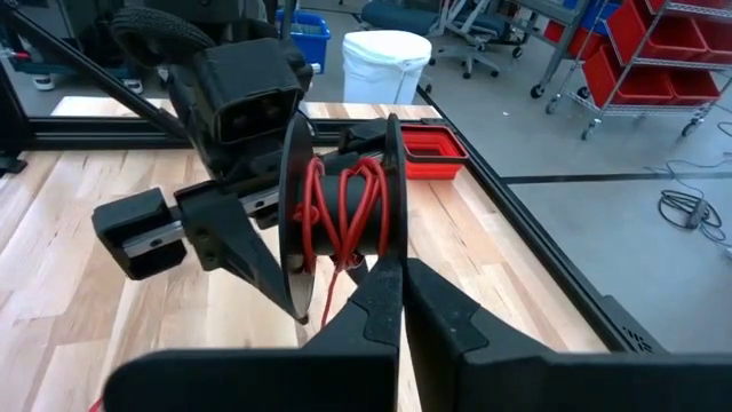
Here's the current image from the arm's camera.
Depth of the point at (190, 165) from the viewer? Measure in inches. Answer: Roughly 23.1 inches.
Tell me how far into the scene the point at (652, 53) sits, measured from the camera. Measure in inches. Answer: 97.8 inches or so.
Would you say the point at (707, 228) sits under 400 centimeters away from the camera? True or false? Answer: True
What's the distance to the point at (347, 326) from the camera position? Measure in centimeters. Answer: It's about 6.4 centimeters away.
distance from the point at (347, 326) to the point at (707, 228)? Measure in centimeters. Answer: Straight line: 282.0 centimeters.
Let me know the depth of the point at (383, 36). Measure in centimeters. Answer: 181.0 centimeters from the camera.
